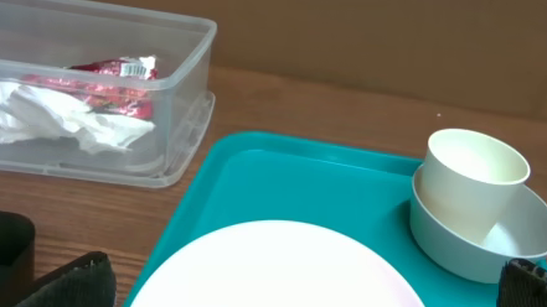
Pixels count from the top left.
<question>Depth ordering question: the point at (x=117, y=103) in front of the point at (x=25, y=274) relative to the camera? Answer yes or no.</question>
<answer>No.</answer>
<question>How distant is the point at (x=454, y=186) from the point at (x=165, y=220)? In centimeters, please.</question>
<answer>23 centimeters.</answer>
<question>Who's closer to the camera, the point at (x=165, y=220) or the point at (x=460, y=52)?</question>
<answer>The point at (x=165, y=220).</answer>
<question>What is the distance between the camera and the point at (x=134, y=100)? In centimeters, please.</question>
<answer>33 centimeters.</answer>
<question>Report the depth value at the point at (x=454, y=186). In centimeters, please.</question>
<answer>28 centimeters.</answer>
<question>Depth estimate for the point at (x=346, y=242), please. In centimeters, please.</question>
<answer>30 centimeters.</answer>
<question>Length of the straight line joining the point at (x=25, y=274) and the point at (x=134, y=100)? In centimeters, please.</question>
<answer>14 centimeters.</answer>
